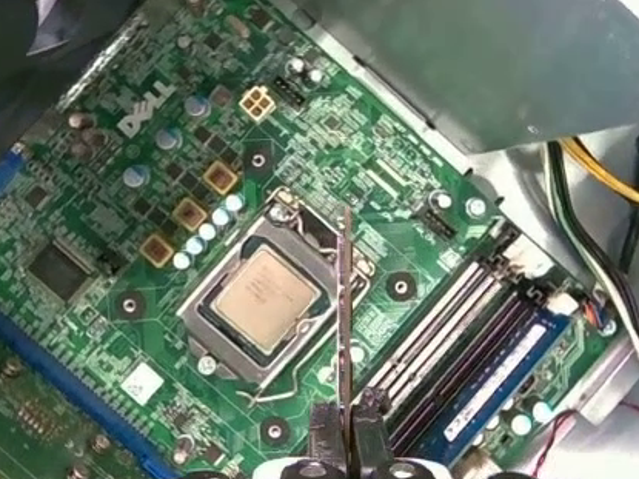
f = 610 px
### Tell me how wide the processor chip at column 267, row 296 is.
2.9 cm

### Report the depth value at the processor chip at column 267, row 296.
23.3 cm

